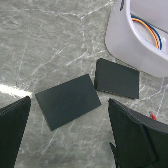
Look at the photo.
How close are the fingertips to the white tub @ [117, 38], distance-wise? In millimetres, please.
Around 321 mm.

